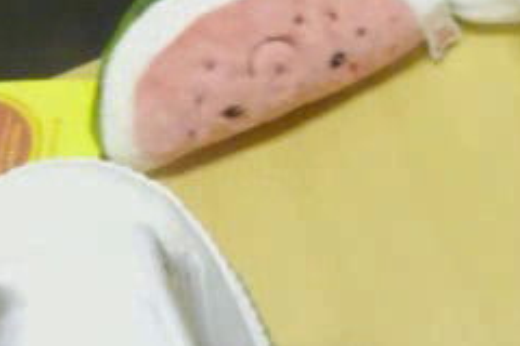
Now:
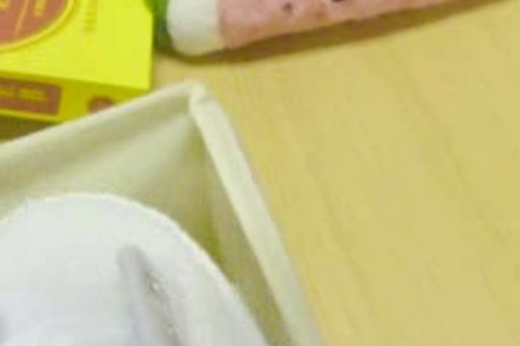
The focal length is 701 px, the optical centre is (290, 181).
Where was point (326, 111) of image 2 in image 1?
[240, 212]
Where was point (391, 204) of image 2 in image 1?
[276, 297]
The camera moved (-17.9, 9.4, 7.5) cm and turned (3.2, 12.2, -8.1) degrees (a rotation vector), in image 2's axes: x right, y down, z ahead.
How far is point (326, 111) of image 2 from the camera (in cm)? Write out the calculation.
Same point in image 1: (240, 212)
Lens distortion: too large to triangulate
Estimated depth ~ 44.2 cm
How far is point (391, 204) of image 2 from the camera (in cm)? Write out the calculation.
Same point in image 1: (276, 297)
Lens distortion: too large to triangulate
Estimated depth ~ 38.1 cm
